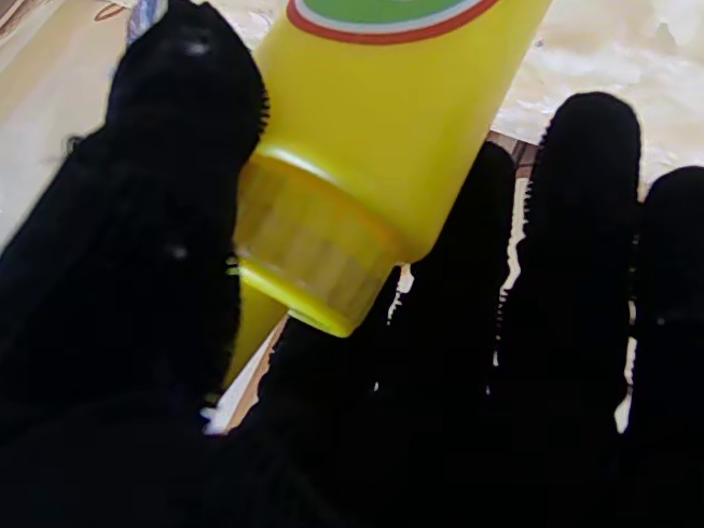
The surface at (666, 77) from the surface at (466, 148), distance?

178 mm

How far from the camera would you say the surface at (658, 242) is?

109 mm

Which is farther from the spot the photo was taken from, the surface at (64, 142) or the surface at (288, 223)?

the surface at (64, 142)

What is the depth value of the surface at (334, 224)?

100 mm

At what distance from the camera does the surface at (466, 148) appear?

111 mm

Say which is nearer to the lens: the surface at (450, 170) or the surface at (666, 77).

the surface at (450, 170)

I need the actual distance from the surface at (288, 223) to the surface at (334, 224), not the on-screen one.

8 mm

